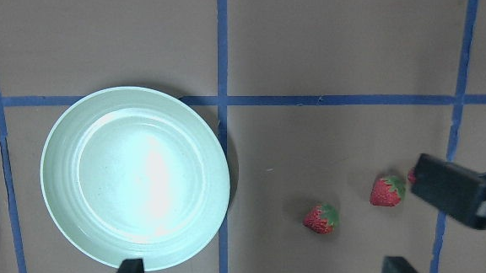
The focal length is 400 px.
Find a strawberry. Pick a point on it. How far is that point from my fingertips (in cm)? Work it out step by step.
Where the fingertips would meet: pixel (262, 267), depth ≈ 15.9 cm
Strawberry: pixel (321, 218), depth ≈ 40.9 cm
Forward = object depth − fingertip depth = 40.9 − 15.9 = 25.0 cm
Right of the fingertips ≈ 8.0 cm
Down from the fingertips ≈ 0.9 cm
Distance = √(forward² + right² + down²) = √(25.0² + 8.0² + 0.9²) = 26.3 cm
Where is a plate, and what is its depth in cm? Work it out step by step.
Location: (135, 177)
Edge pixels: (40, 168), (229, 187)
Apparent span = √((229 − 40)² + (187 − 168)²) = 190 px
True span ≈ 19.7 cm
Distance from the camera = focal length × true span ÷ apparent span = 400 × 19.7 ÷ 190 = 41.5 cm
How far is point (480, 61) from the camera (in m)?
0.385
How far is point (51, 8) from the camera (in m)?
0.389
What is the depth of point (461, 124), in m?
0.400
